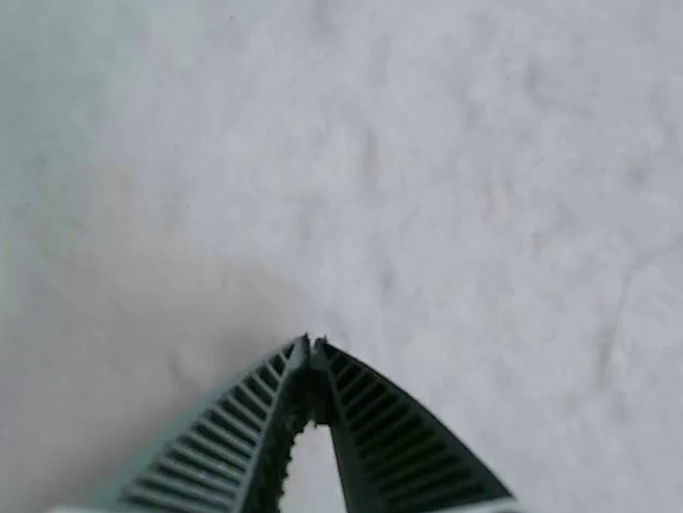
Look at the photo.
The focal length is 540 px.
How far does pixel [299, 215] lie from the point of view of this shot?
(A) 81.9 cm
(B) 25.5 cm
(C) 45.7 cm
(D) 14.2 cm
(D) 14.2 cm
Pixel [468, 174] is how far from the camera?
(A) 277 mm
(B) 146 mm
(B) 146 mm
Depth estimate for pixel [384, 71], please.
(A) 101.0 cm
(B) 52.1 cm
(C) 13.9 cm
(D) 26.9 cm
(C) 13.9 cm
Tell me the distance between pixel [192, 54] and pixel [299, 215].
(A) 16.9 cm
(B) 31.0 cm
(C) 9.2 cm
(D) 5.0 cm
(D) 5.0 cm
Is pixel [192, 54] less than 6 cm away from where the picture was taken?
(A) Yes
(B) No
(B) No
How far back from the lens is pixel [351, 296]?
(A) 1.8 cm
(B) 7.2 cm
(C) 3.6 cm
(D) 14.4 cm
(D) 14.4 cm
